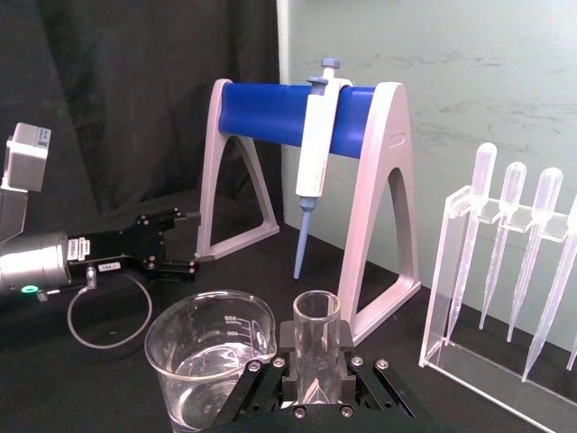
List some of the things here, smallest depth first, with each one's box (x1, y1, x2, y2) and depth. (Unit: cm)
1. clear glass beaker: [293, 290, 340, 404], 11.6 cm
2. white and blue pipette: [507, 168, 563, 342], 25.5 cm
3. white and blue pipette: [479, 161, 527, 329], 26.5 cm
4. white and blue pipette: [445, 143, 497, 345], 27.6 cm
5. clear glass beaker: [145, 290, 277, 433], 31.3 cm
6. clear acrylic rack: [419, 186, 577, 433], 31.7 cm
7. blue and white pipette stand: [195, 60, 420, 344], 33.5 cm
8. white and blue pipette: [294, 59, 352, 281], 34.8 cm

